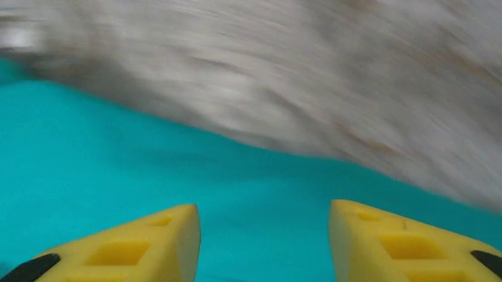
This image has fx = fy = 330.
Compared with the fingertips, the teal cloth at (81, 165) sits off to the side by 0.096 metres to the left.
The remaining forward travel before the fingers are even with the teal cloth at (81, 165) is 0.073 metres.
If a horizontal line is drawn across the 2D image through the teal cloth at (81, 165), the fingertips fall below it.
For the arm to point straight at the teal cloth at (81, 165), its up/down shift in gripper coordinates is 0.037 metres down.
